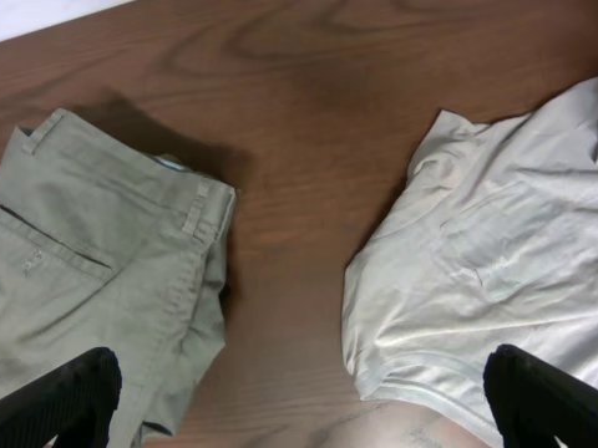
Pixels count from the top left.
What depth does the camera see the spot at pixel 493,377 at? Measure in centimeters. 9.2 cm or so.
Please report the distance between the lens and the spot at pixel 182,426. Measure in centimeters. I'd estimate 43.5 cm.
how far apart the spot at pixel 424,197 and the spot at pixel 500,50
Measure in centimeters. Looks like 18.9 cm.
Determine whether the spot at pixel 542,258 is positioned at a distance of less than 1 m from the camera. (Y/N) Y.
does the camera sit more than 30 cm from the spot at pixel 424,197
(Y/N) Y.
